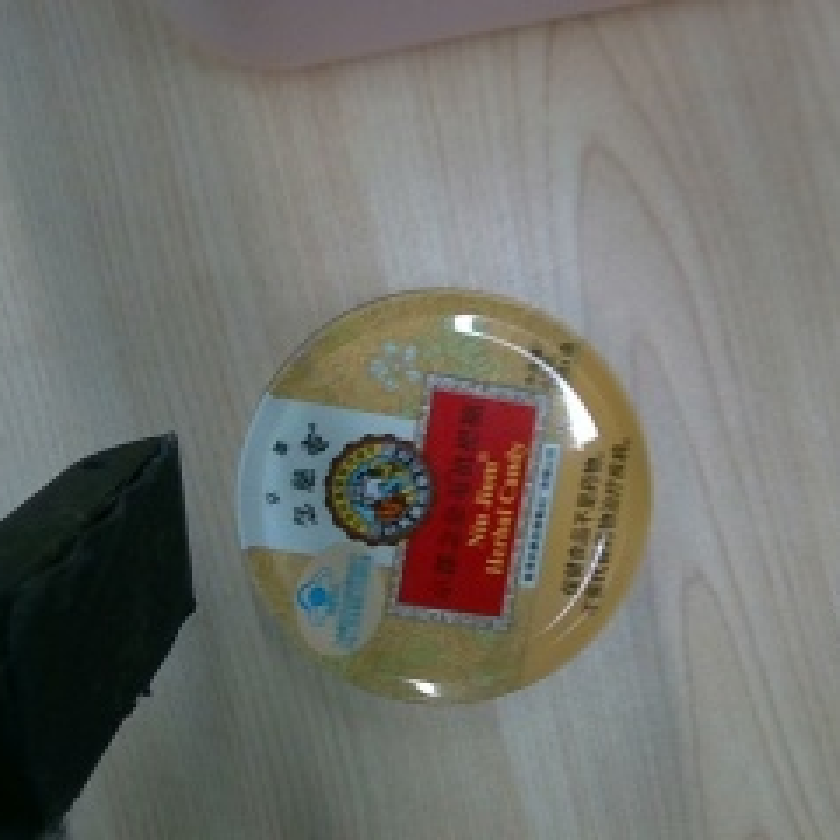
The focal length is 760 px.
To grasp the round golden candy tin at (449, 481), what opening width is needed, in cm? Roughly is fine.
My estimate is 7 centimetres.
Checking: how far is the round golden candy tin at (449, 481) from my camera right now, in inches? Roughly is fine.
Around 5 inches.
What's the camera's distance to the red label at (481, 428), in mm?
Roughly 126 millimetres.
